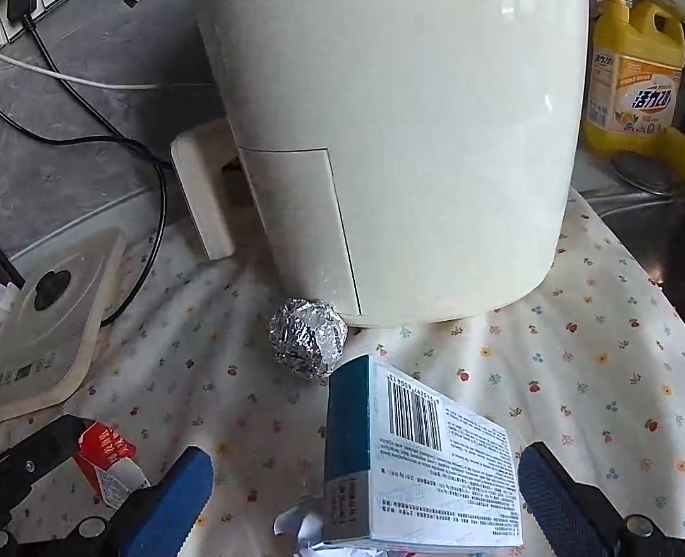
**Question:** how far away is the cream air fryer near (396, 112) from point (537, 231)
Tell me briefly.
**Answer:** Approximately 11.7 cm.

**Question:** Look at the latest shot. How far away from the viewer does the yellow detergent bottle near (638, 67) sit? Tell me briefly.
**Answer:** Its depth is about 29.8 cm.

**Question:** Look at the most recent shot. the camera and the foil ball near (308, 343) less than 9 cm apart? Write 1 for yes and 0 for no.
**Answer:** 0

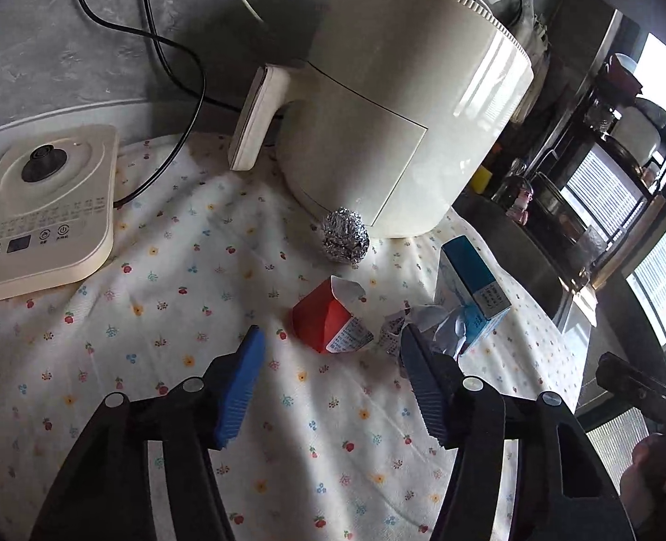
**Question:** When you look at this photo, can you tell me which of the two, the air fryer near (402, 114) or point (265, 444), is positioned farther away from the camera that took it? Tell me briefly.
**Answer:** That's the air fryer near (402, 114).

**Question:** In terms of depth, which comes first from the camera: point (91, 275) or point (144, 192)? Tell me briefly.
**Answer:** The nearer one is point (91, 275).

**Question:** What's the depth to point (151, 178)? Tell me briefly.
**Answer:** Roughly 21.4 cm from the viewpoint.

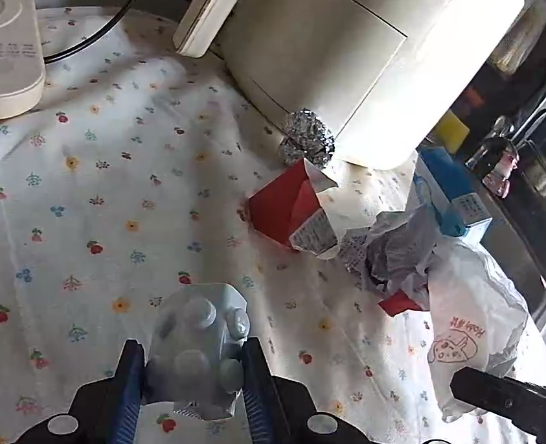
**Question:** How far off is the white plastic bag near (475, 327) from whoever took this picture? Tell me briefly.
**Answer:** Around 19.7 cm.

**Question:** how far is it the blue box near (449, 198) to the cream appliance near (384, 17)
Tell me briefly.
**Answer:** Close to 14.0 cm.

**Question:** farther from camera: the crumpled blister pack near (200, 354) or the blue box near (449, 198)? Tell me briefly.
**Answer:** The blue box is further.

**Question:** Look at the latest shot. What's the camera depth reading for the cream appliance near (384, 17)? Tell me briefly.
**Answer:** 26.2 cm.

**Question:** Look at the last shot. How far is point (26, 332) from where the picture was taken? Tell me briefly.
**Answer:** Depth: 13.0 cm.

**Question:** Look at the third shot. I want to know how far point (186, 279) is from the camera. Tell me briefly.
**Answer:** Close to 19.1 cm.

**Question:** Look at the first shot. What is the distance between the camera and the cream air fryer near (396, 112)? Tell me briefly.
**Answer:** Depth: 15.1 cm.

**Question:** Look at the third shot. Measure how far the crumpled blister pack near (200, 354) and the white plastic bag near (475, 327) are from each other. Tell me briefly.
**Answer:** roughly 16.7 cm

